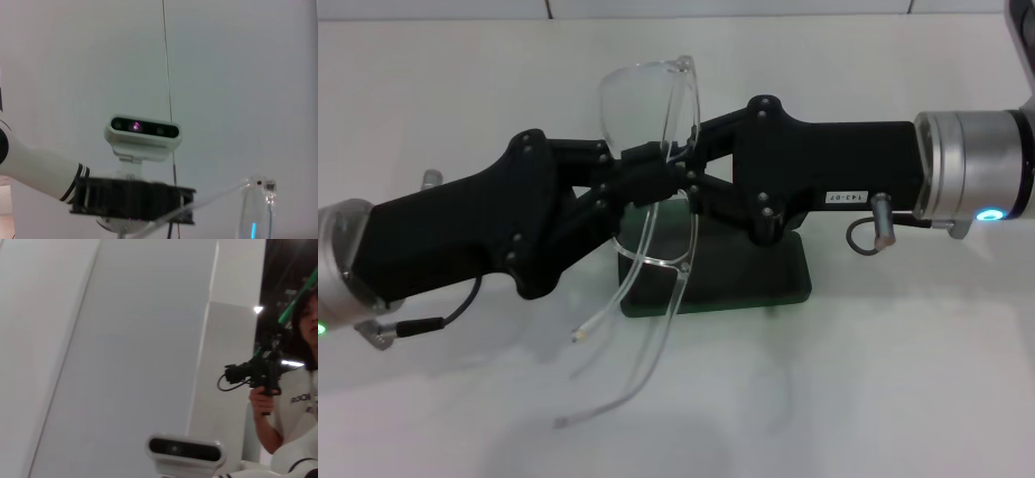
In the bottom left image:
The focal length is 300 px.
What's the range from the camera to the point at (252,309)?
212.0 cm
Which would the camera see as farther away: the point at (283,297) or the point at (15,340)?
the point at (283,297)
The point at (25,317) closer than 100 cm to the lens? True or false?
true
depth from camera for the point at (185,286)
92.9 cm
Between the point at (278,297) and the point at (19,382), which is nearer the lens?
the point at (19,382)
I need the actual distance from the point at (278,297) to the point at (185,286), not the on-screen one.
450.9 cm
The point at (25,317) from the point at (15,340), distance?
5.7 cm
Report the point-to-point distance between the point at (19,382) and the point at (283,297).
493.1 cm
